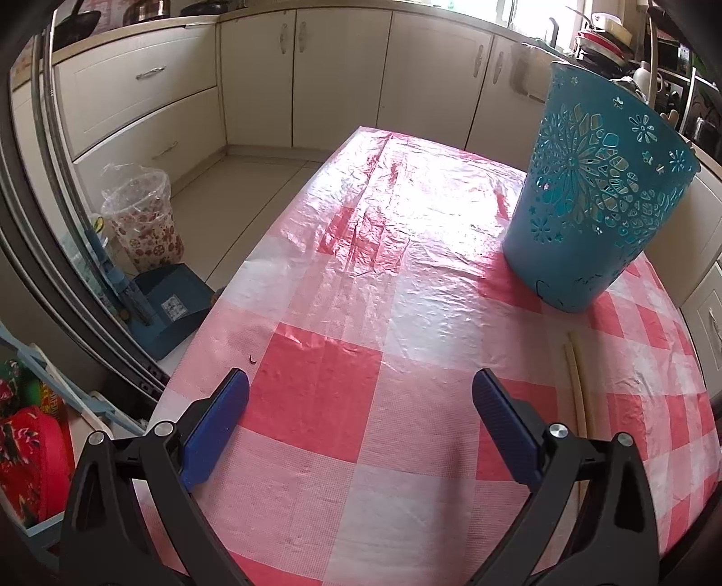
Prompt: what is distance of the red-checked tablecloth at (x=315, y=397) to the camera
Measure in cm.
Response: 11.5

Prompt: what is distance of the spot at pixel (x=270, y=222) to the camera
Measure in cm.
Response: 87.2

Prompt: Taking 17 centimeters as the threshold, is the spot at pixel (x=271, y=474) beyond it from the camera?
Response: Nope

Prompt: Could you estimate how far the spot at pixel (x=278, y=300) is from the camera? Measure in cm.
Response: 14.5

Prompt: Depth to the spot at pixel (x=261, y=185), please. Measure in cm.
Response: 101.6

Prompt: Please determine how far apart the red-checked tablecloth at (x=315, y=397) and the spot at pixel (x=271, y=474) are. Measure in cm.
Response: 4.0

